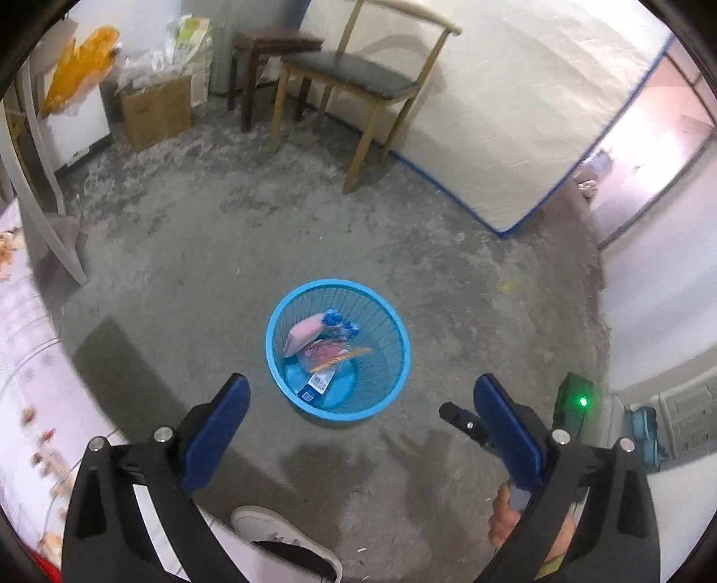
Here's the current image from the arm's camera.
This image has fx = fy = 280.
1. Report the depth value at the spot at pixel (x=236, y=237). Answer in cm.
74.4 centimeters.
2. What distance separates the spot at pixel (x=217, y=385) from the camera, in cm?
56.2 centimeters.
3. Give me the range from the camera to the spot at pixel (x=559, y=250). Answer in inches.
55.4 inches.
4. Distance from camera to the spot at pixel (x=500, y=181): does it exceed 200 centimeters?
No.
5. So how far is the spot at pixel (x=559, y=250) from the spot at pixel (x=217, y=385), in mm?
1890 millimeters.
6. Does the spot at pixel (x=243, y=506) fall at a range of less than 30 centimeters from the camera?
No.
